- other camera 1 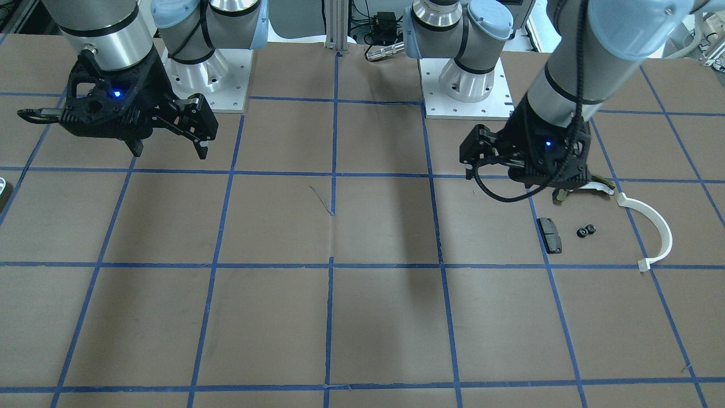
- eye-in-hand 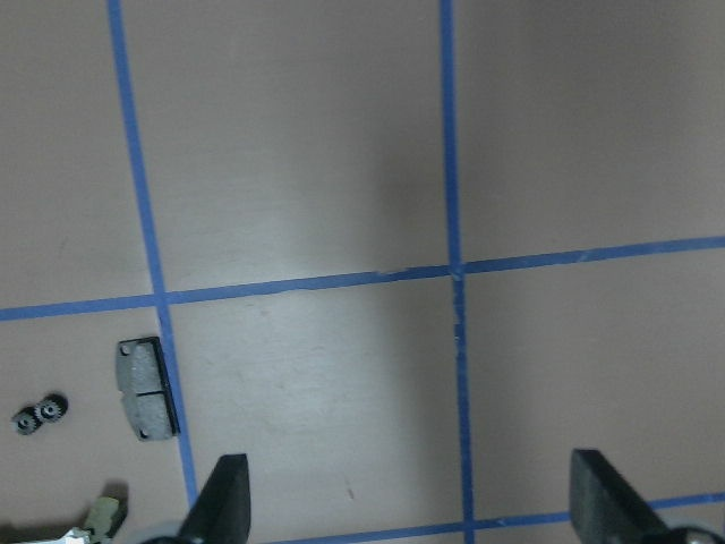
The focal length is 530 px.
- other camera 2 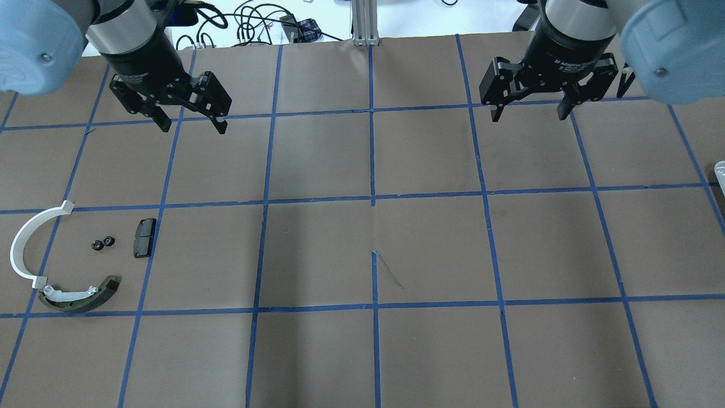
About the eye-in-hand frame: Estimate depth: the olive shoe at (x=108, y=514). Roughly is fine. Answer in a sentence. The z-distance from the camera to the olive shoe at (x=108, y=514) is 44 centimeters.
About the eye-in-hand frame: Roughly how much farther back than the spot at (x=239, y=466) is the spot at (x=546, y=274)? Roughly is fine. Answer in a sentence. The difference in camera distance, the spot at (x=546, y=274) minus the spot at (x=239, y=466), is 29 centimeters.
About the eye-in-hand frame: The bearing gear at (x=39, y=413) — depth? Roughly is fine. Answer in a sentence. The distance from the camera to the bearing gear at (x=39, y=413) is 43 centimeters.
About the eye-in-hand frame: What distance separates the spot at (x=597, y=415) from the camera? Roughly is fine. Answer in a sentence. Measured from the camera, the spot at (x=597, y=415) is 46 centimeters away.
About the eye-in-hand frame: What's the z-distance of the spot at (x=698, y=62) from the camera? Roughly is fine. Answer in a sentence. The scene depth at the spot at (x=698, y=62) is 40 centimeters.
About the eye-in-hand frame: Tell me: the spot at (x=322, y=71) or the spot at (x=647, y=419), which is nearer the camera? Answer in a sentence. For the spot at (x=322, y=71) versus the spot at (x=647, y=419), closer to the camera is the spot at (x=322, y=71).
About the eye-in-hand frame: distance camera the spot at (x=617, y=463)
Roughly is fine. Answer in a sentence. The spot at (x=617, y=463) has a depth from the camera of 47 centimeters.
